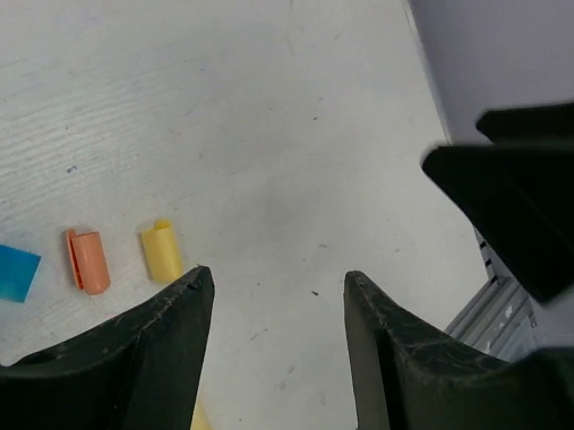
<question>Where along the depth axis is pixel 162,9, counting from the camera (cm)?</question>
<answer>About 34.0 centimetres.</answer>
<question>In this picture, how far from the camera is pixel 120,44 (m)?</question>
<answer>Maybe 0.320 metres.</answer>
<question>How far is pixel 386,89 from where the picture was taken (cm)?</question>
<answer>48.8 centimetres or so.</answer>
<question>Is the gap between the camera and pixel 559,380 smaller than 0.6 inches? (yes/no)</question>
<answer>no</answer>
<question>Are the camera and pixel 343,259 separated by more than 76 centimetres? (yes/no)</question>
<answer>no</answer>
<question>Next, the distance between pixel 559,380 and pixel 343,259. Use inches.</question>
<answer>Close to 16.2 inches.</answer>
